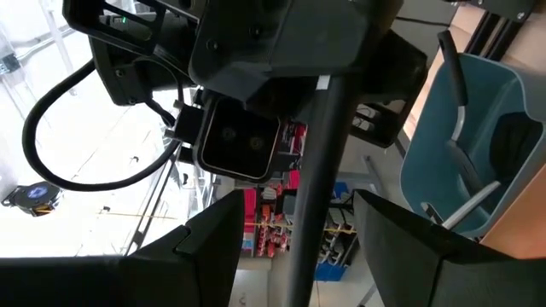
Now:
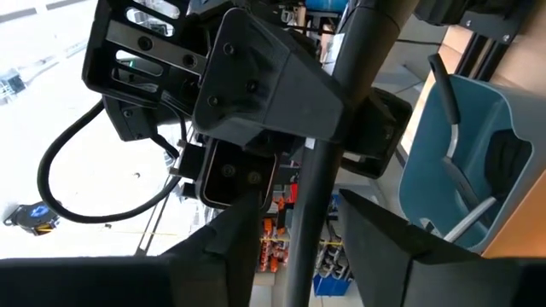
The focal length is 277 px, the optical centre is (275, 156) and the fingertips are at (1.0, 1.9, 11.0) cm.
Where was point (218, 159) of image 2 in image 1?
[217, 123]
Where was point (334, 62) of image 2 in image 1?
out of view
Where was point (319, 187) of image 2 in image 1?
[331, 137]
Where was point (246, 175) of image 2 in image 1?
[247, 139]
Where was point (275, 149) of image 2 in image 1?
[279, 111]
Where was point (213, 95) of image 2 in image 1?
[213, 38]
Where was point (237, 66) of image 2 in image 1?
[240, 4]
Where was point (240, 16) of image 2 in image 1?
out of view
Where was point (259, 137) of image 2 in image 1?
[263, 91]
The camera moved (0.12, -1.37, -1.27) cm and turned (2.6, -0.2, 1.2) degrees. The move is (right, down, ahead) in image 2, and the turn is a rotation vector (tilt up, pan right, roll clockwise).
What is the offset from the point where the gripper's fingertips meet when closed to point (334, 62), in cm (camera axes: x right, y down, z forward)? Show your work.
Match in image 1: out of view, so can't triangulate
Estimated depth ~ 9.1 cm
Right of the camera = (x - centre x) * depth / focal length = (334 - 275) * 9.1 / 277 = 1.9 cm
Down from the camera = (y - centre y) * depth / focal length = (62 - 156) * 9.1 / 277 = -3.1 cm
From the fingertips = (right, down, depth) - fingertips = (1.9, -3.1, 9.1) - (1.0, 1.9, 11.0) = (0.9, -5.0, -1.9) cm
Would closing now pinch that exact spot? no
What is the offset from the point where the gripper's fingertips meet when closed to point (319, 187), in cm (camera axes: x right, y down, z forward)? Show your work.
Match in image 1: (331, 137)
Lens distortion: small
Without the rotation = (331, 137) rotated by (-2.6, 0.2, -1.2) degrees = (332, 148)
Disparity in y = 148 - 187 = -39 px
Pixels from centre = 148 - 156 = -8 px
Depth = (focal length * move down - pixels from centre * move ahead) / disparity = (277 * (-1.37) - (-8) * (-1.27)) / (-39) = (-379.49 - 10.16) / (-39) = -389.65 / (-39) = 10.0 cm
Right of the camera = (x - centre x) * depth / focal length = (319 - 275) * 10.0 / 277 = 1.6 cm
Down from the camera = (y - centre y) * depth / focal length = (187 - 156) * 10.0 / 277 = 1.1 cm
From the fingertips = (right, down, depth) - fingertips = (1.6, 1.1, 10.0) - (1.0, 1.9, 11.0) = (0.6, -0.8, -1.0) cm
Would closing now pinch that exact spot? maybe
